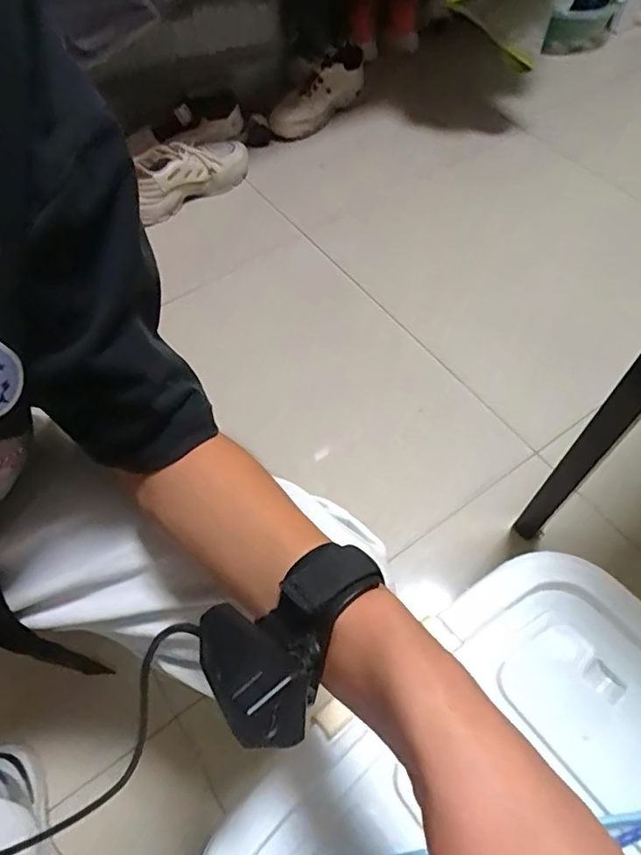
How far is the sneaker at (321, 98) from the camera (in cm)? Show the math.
Edge pixels: (271, 133), (363, 55)
True size across the line of sight ≈ 27.2 cm
Apparent size = √((363 − 271)² + (133 − 55)²) = 121 px
Focal length ≈ 560 px
Distance = focal length × true size ÷ apparent size = 560 × 27.2 ÷ 121 = 125.9 cm
